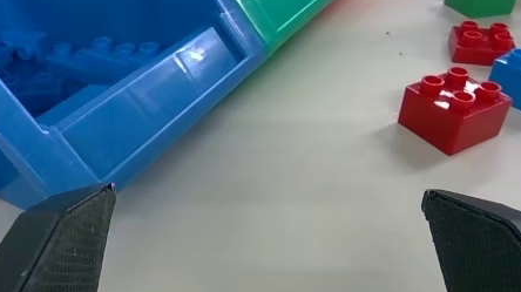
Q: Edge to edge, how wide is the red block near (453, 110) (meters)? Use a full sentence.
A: The red block near (453, 110) is roughly 0.046 m across.
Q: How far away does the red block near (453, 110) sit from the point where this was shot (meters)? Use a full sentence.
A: The red block near (453, 110) lies at roughly 0.194 m from the camera.
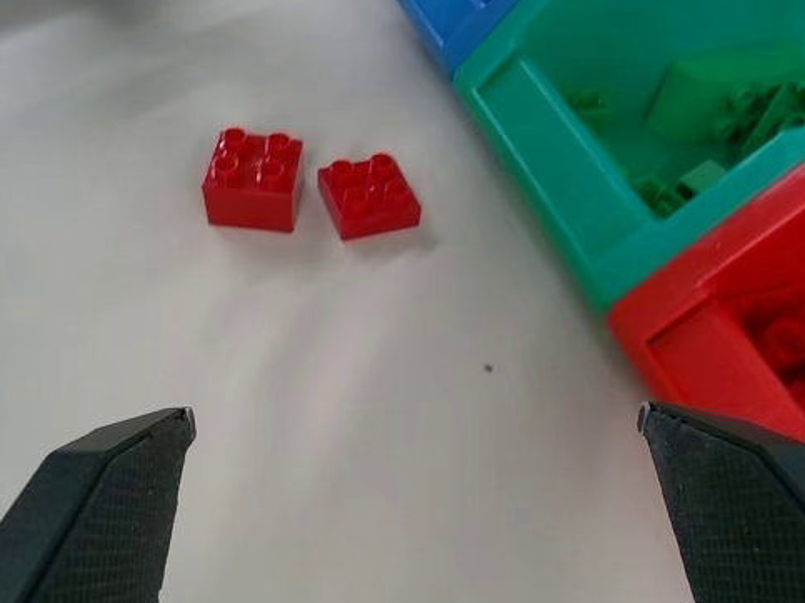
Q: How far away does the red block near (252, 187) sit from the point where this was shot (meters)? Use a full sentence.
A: The red block near (252, 187) lies at roughly 0.231 m from the camera.
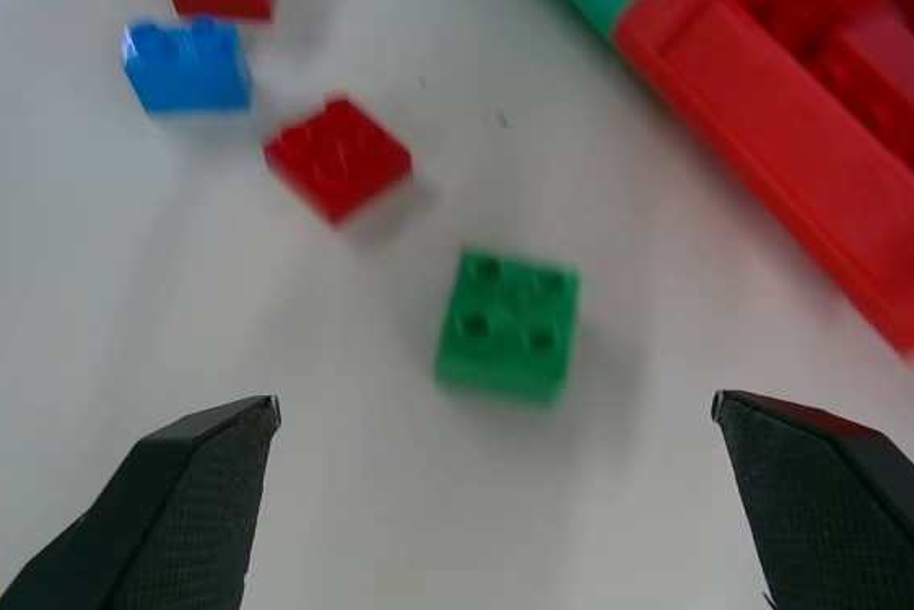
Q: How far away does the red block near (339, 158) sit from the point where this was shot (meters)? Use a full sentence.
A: The red block near (339, 158) lies at roughly 0.185 m from the camera.
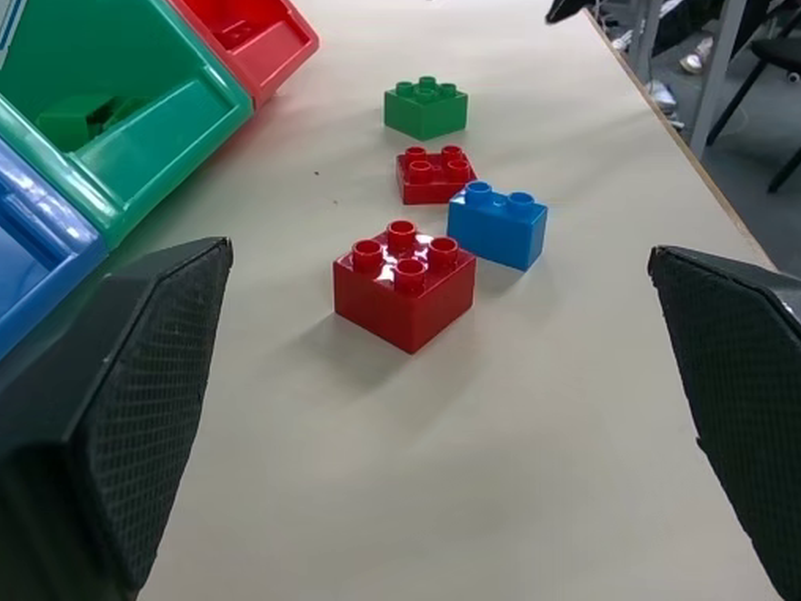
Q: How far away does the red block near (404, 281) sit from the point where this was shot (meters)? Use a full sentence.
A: The red block near (404, 281) lies at roughly 0.181 m from the camera.
